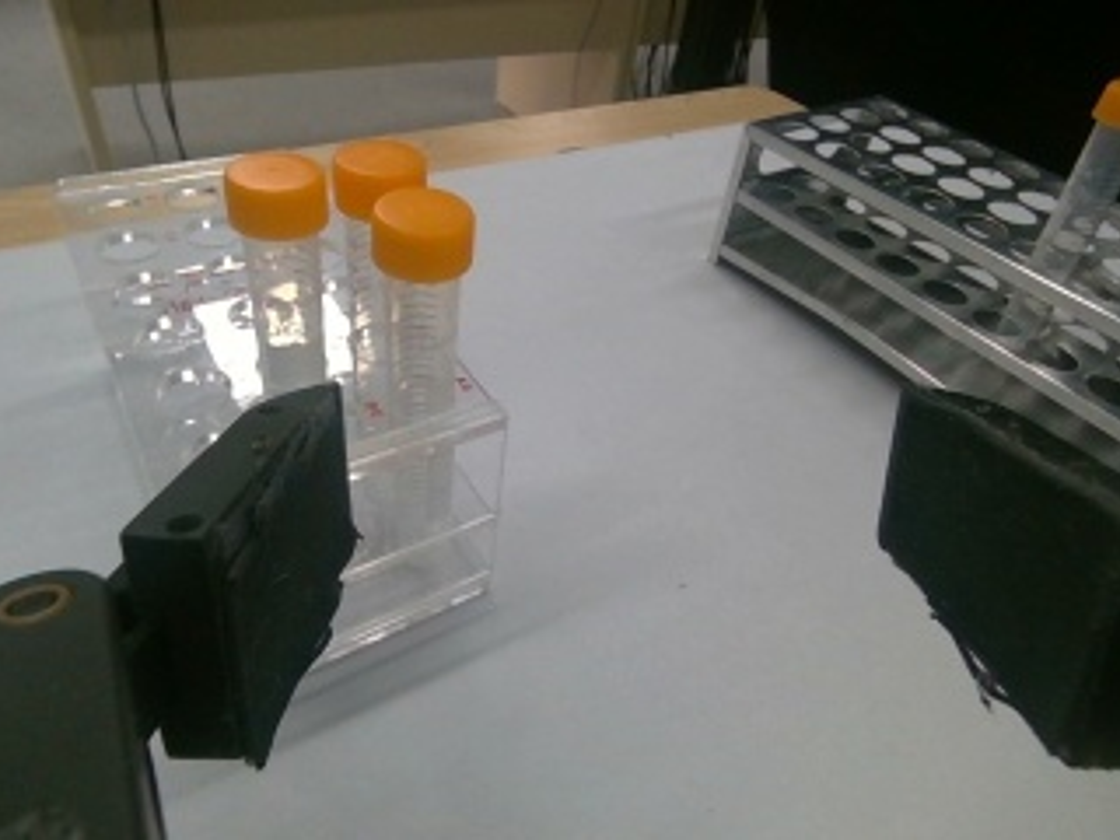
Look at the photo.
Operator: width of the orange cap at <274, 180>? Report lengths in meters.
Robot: Roughly 0.020 meters.
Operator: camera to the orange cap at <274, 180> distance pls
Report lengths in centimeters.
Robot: Roughly 15.6 centimeters.
